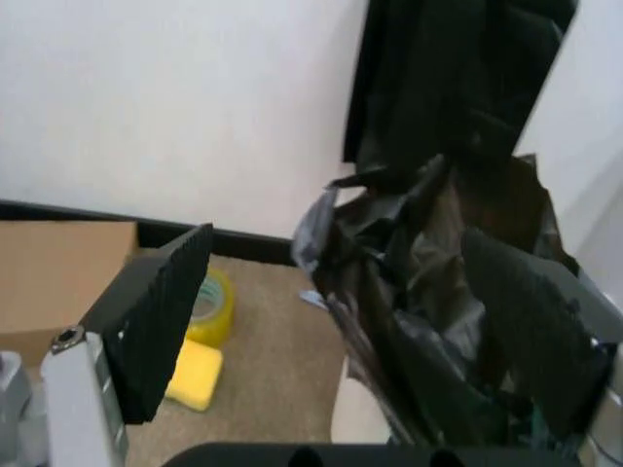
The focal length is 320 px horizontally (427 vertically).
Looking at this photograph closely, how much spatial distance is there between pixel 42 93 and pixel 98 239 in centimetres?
19.8

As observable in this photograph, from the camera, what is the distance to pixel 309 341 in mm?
588

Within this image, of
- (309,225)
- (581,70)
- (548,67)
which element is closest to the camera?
(309,225)

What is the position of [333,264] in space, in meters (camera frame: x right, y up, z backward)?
(0.025, -0.023, -0.346)

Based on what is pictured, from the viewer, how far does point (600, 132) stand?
2.034ft

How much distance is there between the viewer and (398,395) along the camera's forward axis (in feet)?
0.89

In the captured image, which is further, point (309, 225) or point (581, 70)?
point (581, 70)

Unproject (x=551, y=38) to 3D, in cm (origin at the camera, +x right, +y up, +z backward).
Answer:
(35.2, 21.7, -45.6)

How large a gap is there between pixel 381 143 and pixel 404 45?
0.12 metres

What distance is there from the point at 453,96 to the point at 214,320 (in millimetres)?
476

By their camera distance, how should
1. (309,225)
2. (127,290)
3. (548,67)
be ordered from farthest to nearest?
(548,67)
(309,225)
(127,290)

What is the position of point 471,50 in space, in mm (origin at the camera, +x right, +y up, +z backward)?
(243, 211, -472)

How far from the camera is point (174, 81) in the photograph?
0.52 meters

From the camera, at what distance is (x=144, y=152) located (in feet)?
1.86

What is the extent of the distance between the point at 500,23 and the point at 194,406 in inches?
24.24

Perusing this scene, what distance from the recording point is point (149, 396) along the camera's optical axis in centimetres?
8.3

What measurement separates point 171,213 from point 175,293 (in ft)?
1.91

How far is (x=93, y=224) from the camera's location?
56.9cm

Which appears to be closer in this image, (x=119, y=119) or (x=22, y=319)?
(x=22, y=319)

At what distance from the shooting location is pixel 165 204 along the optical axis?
0.62m

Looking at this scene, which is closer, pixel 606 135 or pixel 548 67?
pixel 548 67

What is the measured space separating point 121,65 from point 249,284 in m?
0.36

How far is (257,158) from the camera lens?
1.934 ft
